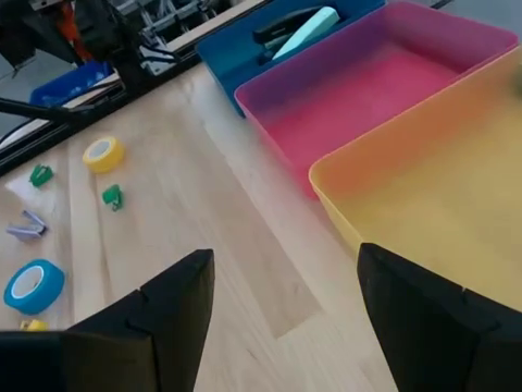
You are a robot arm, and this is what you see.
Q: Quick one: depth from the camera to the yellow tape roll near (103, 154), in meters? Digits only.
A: 0.542
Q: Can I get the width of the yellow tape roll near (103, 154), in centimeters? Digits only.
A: 5.9
